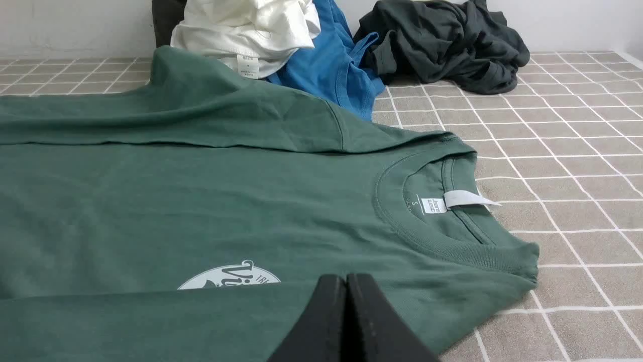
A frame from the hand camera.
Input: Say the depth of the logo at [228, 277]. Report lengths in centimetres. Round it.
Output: 32 centimetres.
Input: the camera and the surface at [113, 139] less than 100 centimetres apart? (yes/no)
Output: Yes
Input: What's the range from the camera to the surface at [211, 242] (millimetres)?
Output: Around 351 millimetres.
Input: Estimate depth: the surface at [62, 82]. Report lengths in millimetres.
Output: Depth: 664 millimetres.
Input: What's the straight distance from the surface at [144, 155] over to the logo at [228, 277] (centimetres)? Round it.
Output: ~21 centimetres
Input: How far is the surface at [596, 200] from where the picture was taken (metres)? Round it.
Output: It's 0.41 metres away.
